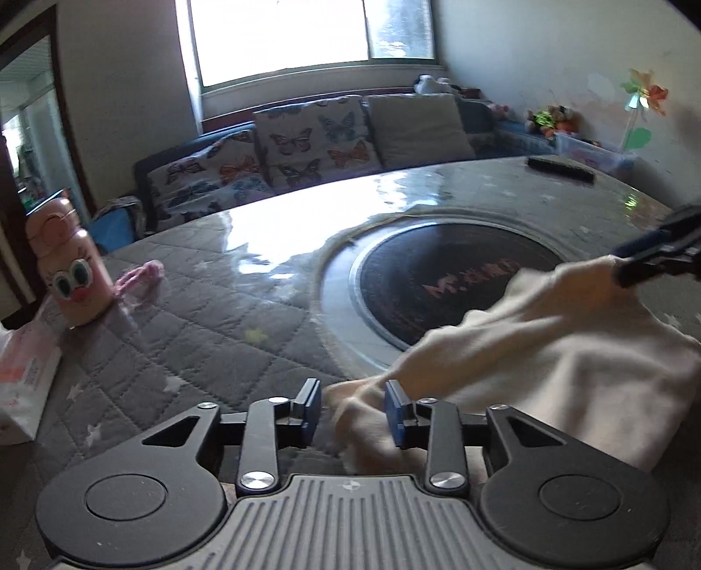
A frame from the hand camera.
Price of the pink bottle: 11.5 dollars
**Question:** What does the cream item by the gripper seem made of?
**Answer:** Soft fabric

**Question:** Find the depth of the black remote seen at (x=561, y=169). Answer in cm.
**Answer:** 55.4

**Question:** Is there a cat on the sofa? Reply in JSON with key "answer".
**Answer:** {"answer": "no"}

**Question:** From where this photo was taken, how far away is the spot at (x=375, y=356)? Answer in cm.
**Answer:** 23.7

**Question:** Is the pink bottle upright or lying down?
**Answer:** Upright

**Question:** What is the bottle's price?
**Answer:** The bottle's price is 11.5 dollars.

**Question:** Depth of the black round plate seen at (x=438, y=280) minus depth of the cream cloth seen at (x=547, y=342)? Answer in cm.
**Answer:** 12.6

**Question:** Estimate how far the spot at (x=375, y=356) lies from the spot at (x=521, y=222) in the physical scene. Answer in cm.
**Answer:** 29.2

